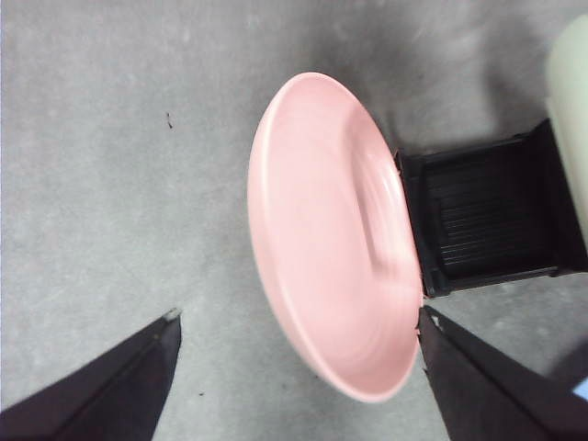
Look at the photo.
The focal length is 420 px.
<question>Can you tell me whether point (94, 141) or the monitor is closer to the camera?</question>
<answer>This image doesn't seem to have a monitor in it.</answer>
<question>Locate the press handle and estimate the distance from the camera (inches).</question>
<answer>I don't see the press handle anywhere in the frame.</answer>
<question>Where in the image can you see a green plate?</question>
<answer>(571, 120)</answer>
